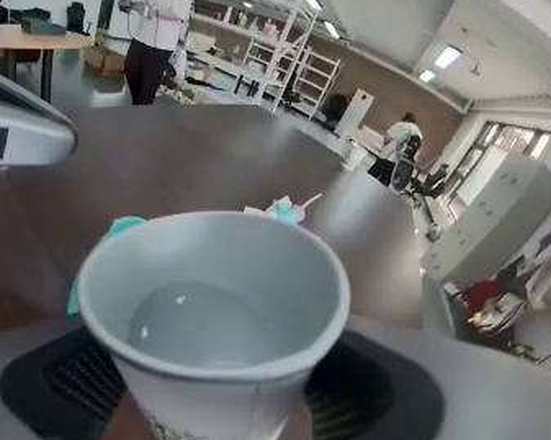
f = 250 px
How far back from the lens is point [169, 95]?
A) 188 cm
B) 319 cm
B)

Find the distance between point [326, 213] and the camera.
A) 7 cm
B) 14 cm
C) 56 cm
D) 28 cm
C)

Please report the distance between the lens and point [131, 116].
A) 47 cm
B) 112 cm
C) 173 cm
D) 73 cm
A)

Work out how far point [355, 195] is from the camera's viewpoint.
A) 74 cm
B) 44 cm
A)

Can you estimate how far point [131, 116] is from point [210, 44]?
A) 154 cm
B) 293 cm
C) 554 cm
B)

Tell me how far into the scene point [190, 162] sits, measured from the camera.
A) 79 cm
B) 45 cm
B)

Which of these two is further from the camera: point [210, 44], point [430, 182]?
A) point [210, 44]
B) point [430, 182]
B)

